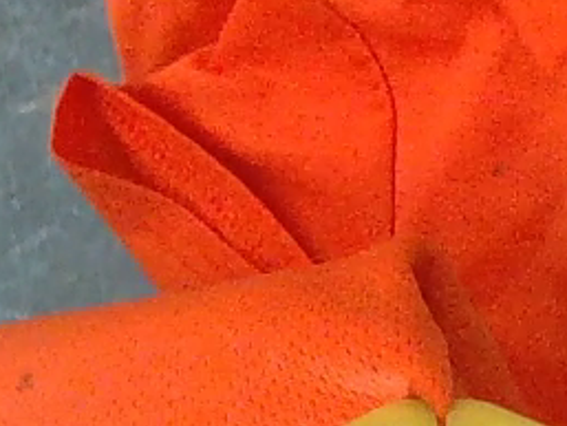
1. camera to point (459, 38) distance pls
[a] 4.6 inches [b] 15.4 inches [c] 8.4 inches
c
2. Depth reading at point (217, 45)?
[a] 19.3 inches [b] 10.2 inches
b
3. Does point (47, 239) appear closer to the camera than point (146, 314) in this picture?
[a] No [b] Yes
a
